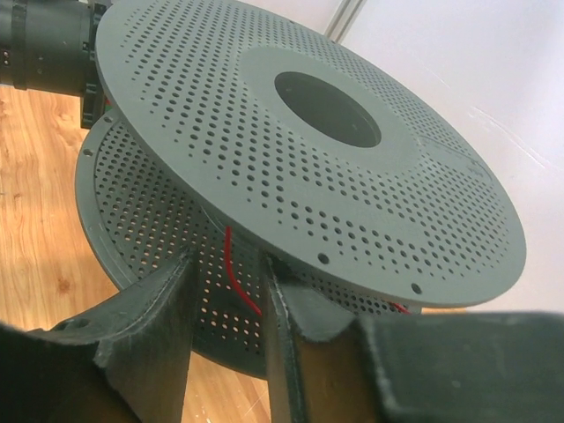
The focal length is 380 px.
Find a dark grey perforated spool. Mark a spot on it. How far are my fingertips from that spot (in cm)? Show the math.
Where the fingertips would meet: at (228, 255), depth ≈ 14.9 cm
Dark grey perforated spool: at (386, 216), depth ≈ 12.0 cm
Ahead = object depth - fingertip depth = 12.0 - 14.9 = -2.9 cm
Right of the fingertips ≈ 5.1 cm
Down from the fingertips ≈ -1.6 cm
Distance = √(ahead² + right² + down²) = √((-2.9)² + 5.1² + (-1.6)²) = 6.1 cm
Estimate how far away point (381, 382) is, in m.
0.030
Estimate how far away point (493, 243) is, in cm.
13.8
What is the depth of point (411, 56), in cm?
67.3
